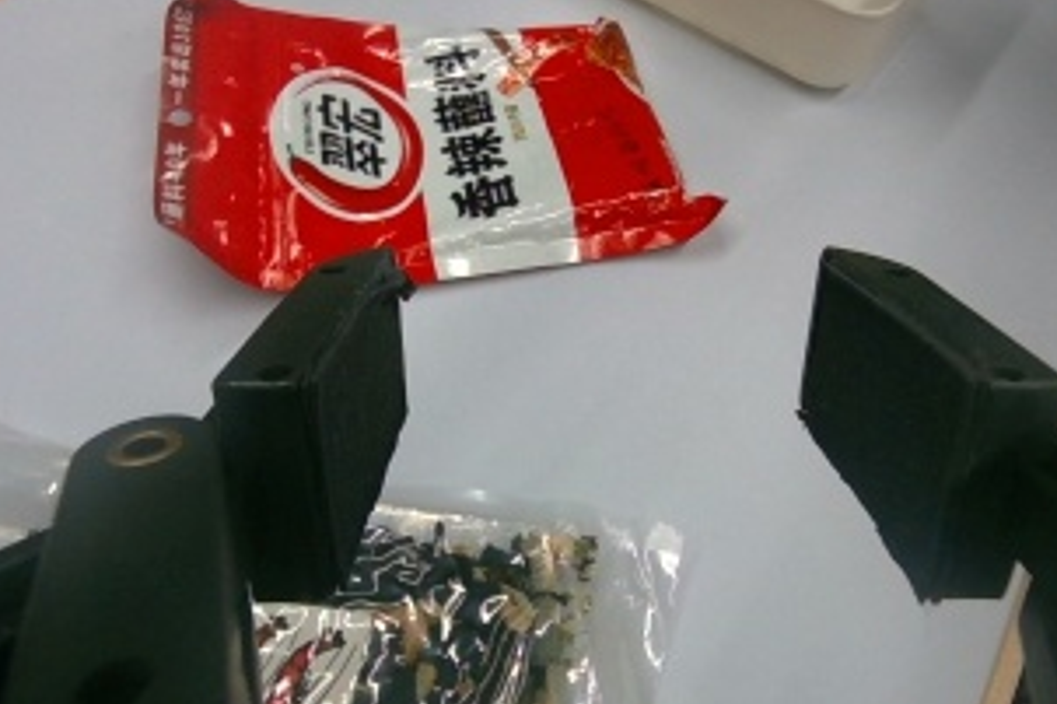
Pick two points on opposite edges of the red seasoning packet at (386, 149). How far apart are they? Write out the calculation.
Actual size ~ 20.6 cm
Opposite edges: (159, 128), (681, 178)
Size in pixels = sqrt((681 - 159)**2 + (178 - 128)**2) = 524 px
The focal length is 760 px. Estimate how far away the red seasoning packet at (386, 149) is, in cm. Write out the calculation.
Distance from the camera = focal length * actual size / size in pixels = 760 * 20.6 / 524 = 29.9 cm
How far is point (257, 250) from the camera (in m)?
0.280
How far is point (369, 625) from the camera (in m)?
0.205
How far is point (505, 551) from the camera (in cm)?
23.0
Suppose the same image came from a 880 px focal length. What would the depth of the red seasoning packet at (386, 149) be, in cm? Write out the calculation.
Distance from the camera = focal length * actual size / size in pixels = 880 * 20.6 / 524 = 34.6 cm
